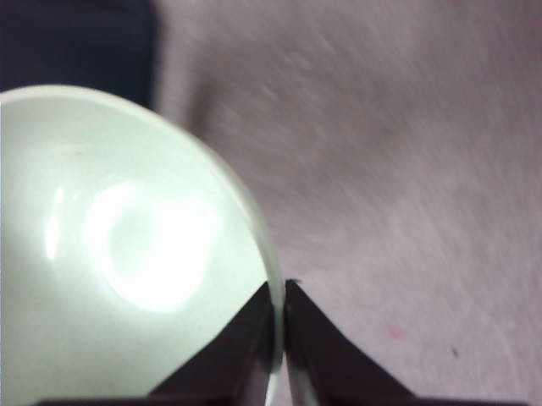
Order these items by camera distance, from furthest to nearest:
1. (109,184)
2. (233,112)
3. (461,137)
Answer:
(233,112) → (461,137) → (109,184)

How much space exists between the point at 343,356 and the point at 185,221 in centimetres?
9.5

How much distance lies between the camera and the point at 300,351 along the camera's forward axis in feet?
0.279

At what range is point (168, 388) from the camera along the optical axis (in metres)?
0.069

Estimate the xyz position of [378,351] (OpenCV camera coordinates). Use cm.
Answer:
(6.4, 9.5, 24.4)

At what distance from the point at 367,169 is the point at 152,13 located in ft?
0.545

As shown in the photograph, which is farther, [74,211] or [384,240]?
[384,240]

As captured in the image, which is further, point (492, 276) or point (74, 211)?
point (492, 276)

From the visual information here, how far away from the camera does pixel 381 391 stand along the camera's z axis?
0.223 feet

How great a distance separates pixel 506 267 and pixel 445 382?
0.080 metres

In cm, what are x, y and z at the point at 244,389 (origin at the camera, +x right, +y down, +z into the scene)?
(-0.6, 3.4, 7.0)

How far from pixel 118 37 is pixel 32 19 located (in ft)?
0.216

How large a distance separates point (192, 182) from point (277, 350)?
69mm

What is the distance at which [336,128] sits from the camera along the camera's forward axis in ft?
0.777

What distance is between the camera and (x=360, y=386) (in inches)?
2.73

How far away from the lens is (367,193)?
0.237 m

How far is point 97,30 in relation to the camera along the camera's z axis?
25.2cm

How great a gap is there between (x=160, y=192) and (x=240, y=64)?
0.125 metres

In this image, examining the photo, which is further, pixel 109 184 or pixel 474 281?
pixel 474 281

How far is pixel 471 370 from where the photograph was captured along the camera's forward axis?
0.773ft

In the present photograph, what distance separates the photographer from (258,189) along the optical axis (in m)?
0.248

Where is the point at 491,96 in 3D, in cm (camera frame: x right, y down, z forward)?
(12.2, -6.0, 22.1)

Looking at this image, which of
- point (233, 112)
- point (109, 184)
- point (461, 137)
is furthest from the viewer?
point (233, 112)
